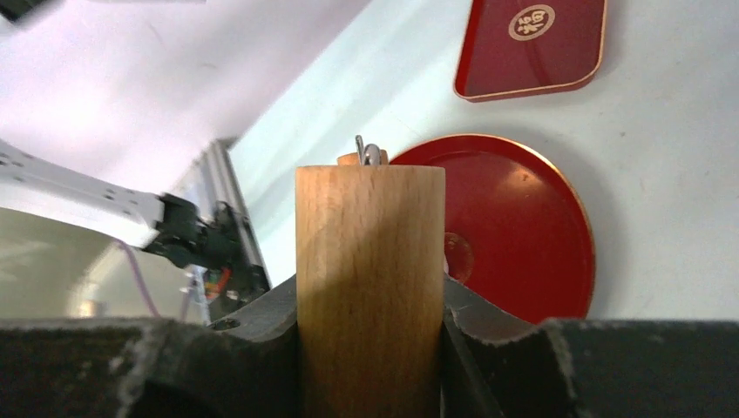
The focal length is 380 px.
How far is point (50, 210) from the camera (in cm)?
43.2
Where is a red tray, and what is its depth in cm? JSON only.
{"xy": [532, 47], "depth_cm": 46.5}
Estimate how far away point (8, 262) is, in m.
1.194
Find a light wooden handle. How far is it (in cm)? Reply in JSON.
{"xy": [368, 208], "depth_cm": 7.9}
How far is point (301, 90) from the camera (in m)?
0.719
